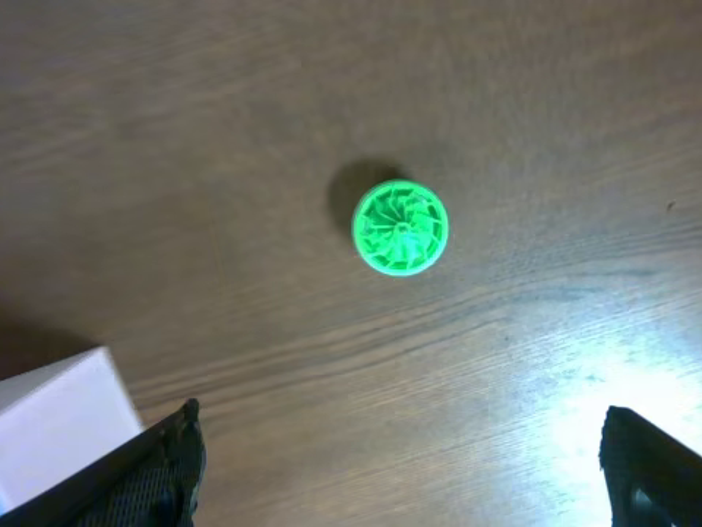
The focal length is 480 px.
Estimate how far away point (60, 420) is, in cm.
22.8
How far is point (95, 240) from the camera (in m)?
0.271
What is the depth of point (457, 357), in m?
0.297
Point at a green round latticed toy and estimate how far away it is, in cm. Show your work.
Position in the image: (399, 220)
Opposite edges: (353, 228), (448, 228)
Span in the image = 448 - 353 = 95 px
Real span: about 5.2 cm
Distance from the camera = focal length * real span / span in the image = 480 * 5.2 / 95 = 26.3 cm
